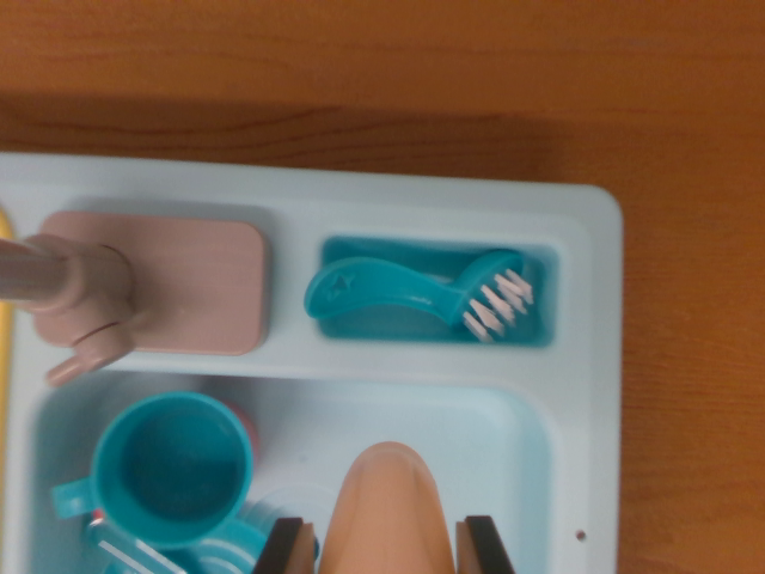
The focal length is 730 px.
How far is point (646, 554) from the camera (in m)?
0.38
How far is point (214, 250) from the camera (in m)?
0.27
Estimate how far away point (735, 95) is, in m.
0.38
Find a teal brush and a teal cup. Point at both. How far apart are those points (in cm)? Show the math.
Teal brush: at (484, 299), depth ≈ 29.3 cm
Teal cup: at (169, 481), depth ≈ 31.8 cm
Offset in the image plane ≈ 15.5 cm
Depth offset = 31.8 − 29.3 = 2.5 cm
Total distance = √(offset in the image plane² + depth offset²) = √(15.5² + 2.5²) = 15.7 cm
